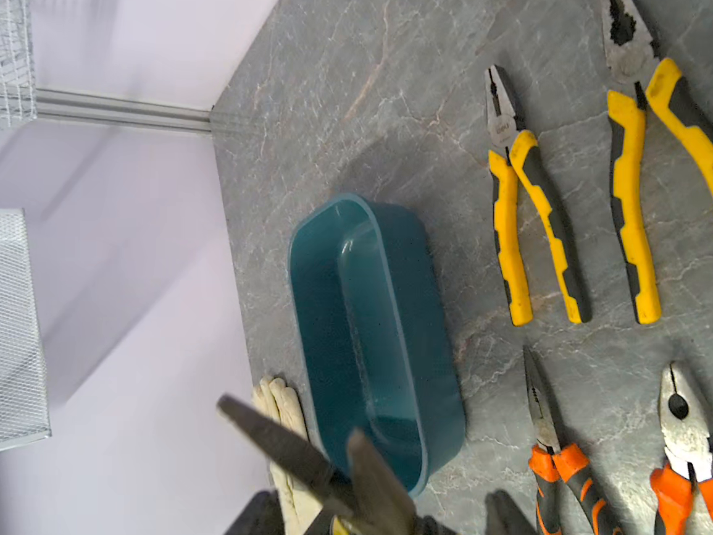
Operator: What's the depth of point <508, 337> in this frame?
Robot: 31.4 cm
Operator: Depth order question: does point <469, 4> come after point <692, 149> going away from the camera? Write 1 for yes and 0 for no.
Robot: 1
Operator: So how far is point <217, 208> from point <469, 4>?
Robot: 61.9 cm
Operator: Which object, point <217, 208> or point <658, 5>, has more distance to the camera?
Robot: point <217, 208>
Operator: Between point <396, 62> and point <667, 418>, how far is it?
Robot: 33.1 cm
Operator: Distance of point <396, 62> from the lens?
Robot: 38.6 cm
